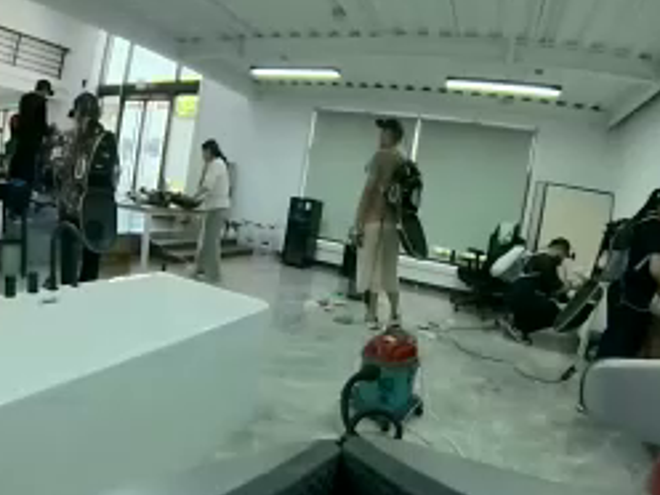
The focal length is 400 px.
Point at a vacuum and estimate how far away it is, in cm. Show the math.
Position in the image: (384, 379)
Endpoints: (347, 381), (416, 381)
Size in the image = 416 - 347 = 69 px
Actual size ≈ 37.3 cm
Depth = focal length · actual size / size in the image = 400 · 37.3 / 69 = 216.2 cm
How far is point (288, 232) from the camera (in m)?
5.665
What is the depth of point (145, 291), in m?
1.794
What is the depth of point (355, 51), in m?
4.223
